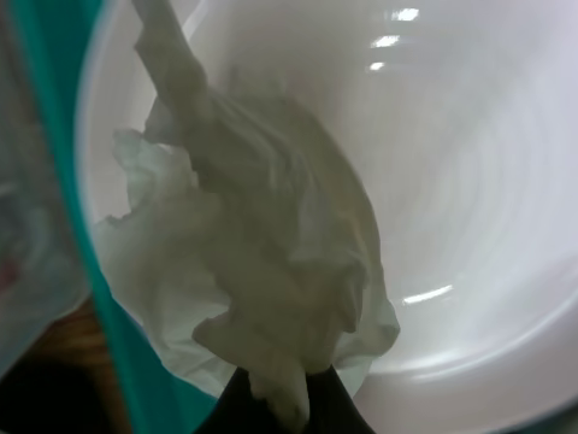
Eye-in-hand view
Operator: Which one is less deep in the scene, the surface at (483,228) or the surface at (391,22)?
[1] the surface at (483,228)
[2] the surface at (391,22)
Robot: [2] the surface at (391,22)
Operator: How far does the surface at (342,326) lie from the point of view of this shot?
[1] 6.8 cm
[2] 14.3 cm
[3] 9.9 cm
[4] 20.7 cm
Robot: [3] 9.9 cm
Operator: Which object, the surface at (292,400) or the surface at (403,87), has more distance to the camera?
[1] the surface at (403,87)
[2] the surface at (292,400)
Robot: [1] the surface at (403,87)
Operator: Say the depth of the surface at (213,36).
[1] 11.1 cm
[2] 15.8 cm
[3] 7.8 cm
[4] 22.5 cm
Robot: [1] 11.1 cm
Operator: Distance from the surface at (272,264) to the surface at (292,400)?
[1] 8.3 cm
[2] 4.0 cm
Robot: [2] 4.0 cm
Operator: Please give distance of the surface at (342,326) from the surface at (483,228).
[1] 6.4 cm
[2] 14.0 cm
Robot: [1] 6.4 cm
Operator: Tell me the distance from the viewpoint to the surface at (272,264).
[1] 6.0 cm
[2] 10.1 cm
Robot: [2] 10.1 cm
